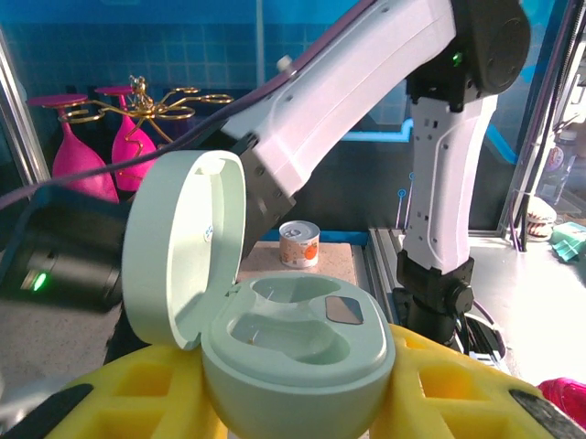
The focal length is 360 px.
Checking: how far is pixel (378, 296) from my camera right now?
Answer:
61.3 cm
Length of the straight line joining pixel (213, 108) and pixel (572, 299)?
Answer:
72.0 cm
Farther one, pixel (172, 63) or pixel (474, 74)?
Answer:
Pixel (172, 63)
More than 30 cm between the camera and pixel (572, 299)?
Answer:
Yep
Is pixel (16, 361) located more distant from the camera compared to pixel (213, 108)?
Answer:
Nope
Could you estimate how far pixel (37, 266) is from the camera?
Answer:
18.7 cm
